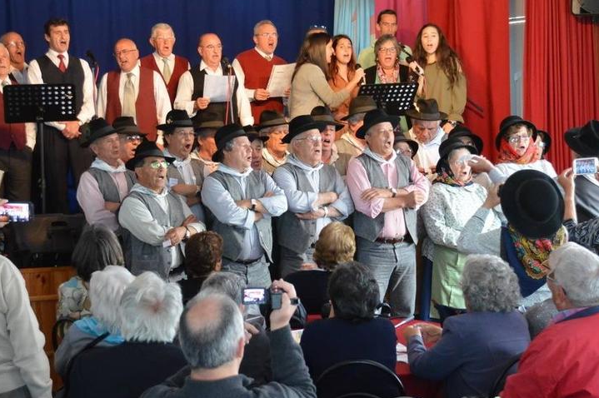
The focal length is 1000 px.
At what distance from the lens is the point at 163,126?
653 centimetres

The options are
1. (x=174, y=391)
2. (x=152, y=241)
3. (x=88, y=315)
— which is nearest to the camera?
(x=174, y=391)

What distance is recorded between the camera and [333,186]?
620 centimetres

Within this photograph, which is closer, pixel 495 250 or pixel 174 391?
pixel 174 391

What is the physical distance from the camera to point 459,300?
594 cm

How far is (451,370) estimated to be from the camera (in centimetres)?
366

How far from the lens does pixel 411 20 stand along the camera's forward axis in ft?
32.4

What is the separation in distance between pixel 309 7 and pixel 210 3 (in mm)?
1034

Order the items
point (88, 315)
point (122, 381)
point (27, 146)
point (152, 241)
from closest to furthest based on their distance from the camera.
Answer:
point (122, 381)
point (88, 315)
point (152, 241)
point (27, 146)

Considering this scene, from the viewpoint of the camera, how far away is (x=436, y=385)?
387cm

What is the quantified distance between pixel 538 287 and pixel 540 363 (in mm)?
1737

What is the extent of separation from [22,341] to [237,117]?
4842mm

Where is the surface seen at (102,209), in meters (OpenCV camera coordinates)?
(-1.18, 0.06, 5.98)

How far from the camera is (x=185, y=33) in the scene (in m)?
10.1

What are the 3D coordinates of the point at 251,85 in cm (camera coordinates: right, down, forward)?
(-41, -96, 841)

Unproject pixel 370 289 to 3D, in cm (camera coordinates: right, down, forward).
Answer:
(26, 33, 364)

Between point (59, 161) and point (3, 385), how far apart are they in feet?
14.6

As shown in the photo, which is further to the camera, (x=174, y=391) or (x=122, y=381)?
(x=122, y=381)

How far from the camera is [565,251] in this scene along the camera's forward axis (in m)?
3.39

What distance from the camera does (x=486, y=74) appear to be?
29.8ft

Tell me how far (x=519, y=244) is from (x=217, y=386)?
2601mm

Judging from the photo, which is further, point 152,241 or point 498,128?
point 498,128

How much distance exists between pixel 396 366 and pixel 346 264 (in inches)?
17.5
